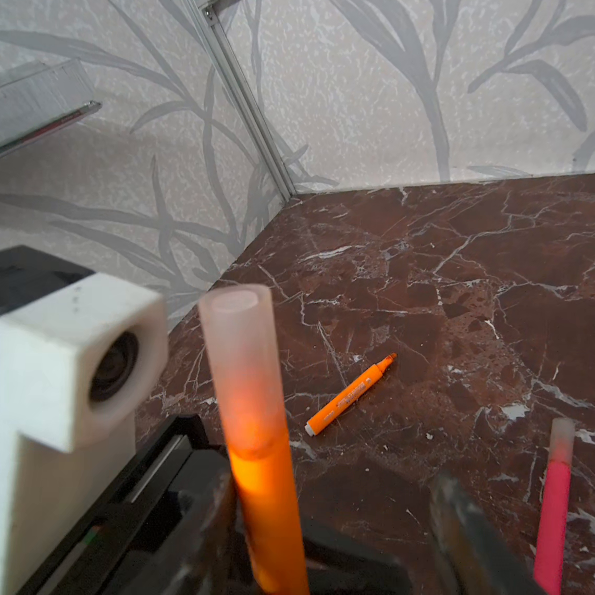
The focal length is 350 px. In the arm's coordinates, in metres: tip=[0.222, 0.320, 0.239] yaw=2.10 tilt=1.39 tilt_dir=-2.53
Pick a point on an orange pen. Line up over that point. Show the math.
Orange pen: at (358, 387)
Where the gripper would land: (325, 486)
Offset right in the image ≈ -0.053 m (measured parallel to the ground, though from here the point appears right of the landing spot)
Offset up in the image ≈ 0.191 m
Image right, in the arm's axes = (cos(yaw), sin(yaw)) = (cos(2.10), sin(2.10)) = (-0.505, 0.863)
Image up, in the arm's axes = (-sin(yaw), cos(yaw)) = (-0.863, -0.505)
Move = offset right × image right + offset up × image up = -0.053 × (-0.505, 0.863) + 0.191 × (-0.863, -0.505) = (-0.138, -0.142) m
Target = tip + move = (0.222, 0.320) + (-0.138, -0.142) = (0.084, 0.178) m
Length of the move = √((-0.138)² + (-0.142)²) = 0.198 m
Lined up to begin with (within 0.02 m)? 0.198 ≥ 0.02, so no
